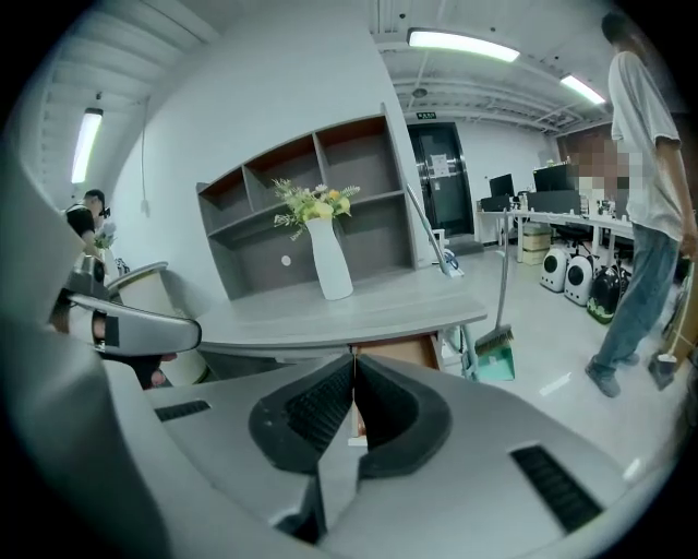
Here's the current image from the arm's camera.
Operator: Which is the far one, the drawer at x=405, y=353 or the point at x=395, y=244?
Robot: The point at x=395, y=244 is further.
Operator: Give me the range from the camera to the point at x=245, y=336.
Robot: Somewhere near 38.0cm.
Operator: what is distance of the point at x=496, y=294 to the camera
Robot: About 141.0cm.
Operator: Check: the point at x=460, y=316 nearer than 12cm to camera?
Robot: No
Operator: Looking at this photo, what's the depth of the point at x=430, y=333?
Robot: About 34.0cm from the camera.
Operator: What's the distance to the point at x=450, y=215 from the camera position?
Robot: The camera is 306.4cm from the point at x=450, y=215.
